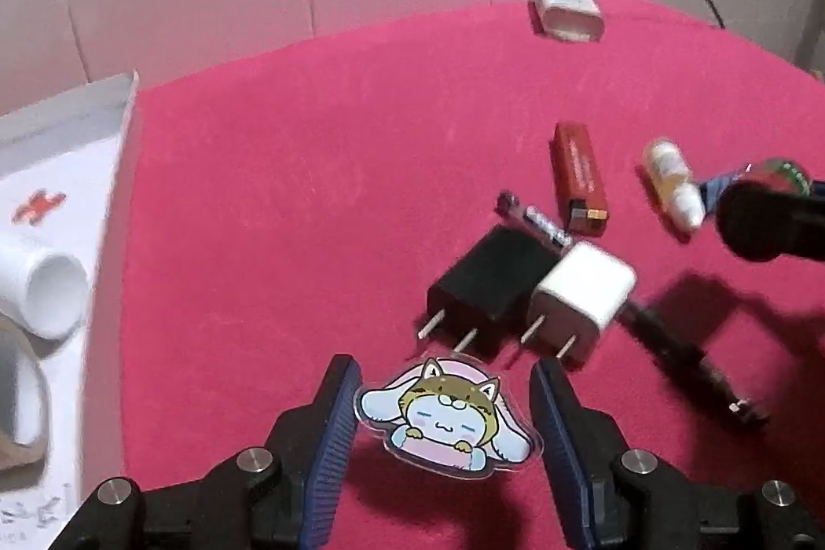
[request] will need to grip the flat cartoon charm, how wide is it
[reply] 2.8 cm
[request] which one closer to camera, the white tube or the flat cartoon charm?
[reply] the flat cartoon charm
